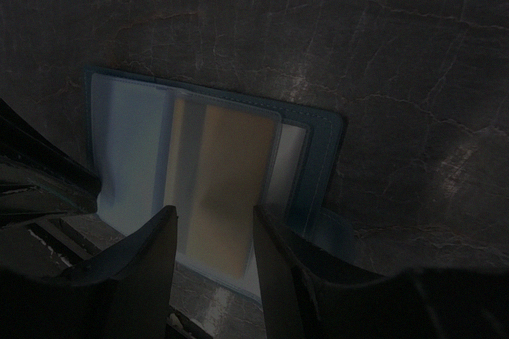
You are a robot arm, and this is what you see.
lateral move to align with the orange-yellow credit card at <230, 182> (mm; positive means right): 8
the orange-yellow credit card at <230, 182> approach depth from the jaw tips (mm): 19
